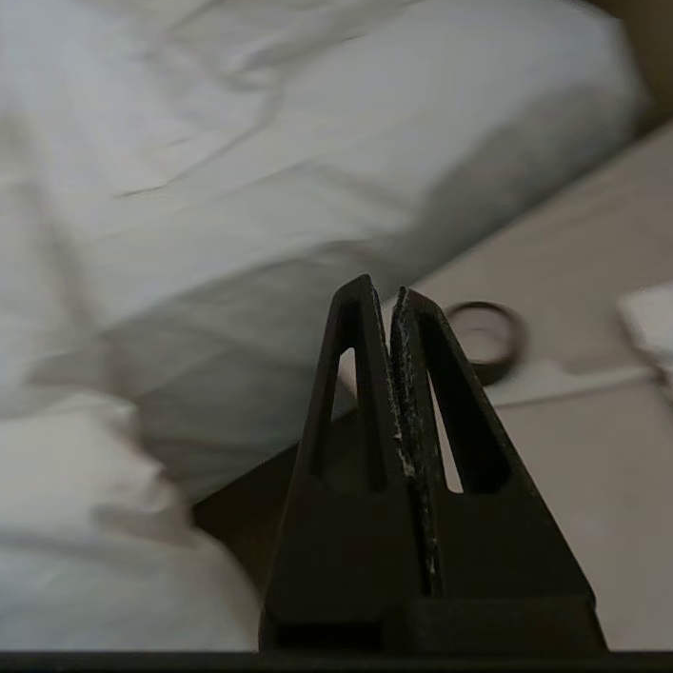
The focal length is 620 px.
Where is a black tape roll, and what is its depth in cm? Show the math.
Position in the image: (513, 343)
Edge pixels: (474, 300), (510, 371)
Size in pixels = √((510 - 474)² + (371 - 300)²) = 80 px
True size ≈ 5.4 cm
Distance = focal length · true size / size in pixels = 620 · 5.4 / 80 = 41.9 cm
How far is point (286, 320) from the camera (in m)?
0.436
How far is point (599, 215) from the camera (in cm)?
46.6
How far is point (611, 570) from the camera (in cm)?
32.7
